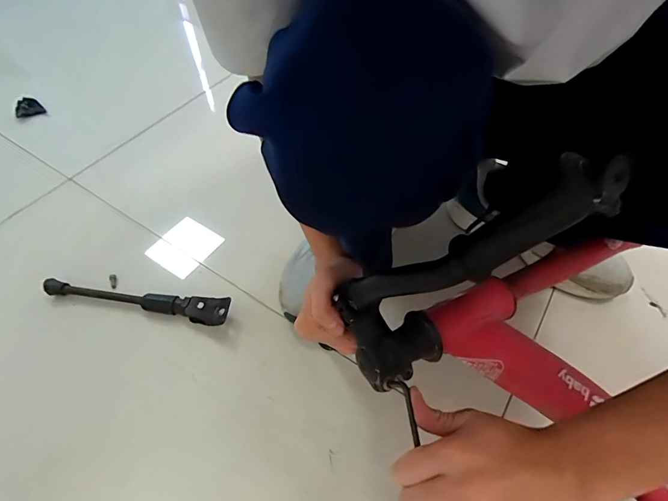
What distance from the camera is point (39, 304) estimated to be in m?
0.567

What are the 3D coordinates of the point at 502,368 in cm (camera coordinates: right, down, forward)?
(15.2, 10.7, 36.5)

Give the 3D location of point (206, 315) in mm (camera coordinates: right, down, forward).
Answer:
(-173, 88, 546)

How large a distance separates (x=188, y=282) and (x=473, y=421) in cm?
85.0

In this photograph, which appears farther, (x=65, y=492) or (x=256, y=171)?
(x=256, y=171)

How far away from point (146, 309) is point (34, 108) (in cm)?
57.5

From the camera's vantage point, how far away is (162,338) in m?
0.545

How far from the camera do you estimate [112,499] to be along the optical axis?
0.438 metres

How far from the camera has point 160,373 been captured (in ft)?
1.708

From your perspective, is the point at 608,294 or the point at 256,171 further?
the point at 256,171

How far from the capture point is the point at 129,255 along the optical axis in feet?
2.892

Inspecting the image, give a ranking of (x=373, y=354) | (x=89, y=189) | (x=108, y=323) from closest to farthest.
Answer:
(x=373, y=354) < (x=108, y=323) < (x=89, y=189)

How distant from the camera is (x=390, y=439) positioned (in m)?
0.467

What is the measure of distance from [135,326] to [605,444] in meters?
0.537

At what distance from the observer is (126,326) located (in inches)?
21.83

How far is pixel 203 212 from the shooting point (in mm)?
1043

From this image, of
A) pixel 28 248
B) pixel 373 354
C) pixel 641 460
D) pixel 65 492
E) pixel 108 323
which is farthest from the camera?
pixel 28 248

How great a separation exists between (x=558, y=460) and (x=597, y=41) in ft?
0.899

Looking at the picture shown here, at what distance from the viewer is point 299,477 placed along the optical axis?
45.2 centimetres

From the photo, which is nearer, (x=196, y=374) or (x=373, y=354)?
(x=373, y=354)

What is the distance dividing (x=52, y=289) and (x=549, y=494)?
637 millimetres

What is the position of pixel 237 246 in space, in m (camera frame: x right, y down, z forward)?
(-0.274, -0.011, 1.137)

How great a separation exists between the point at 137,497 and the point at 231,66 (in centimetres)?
45.7
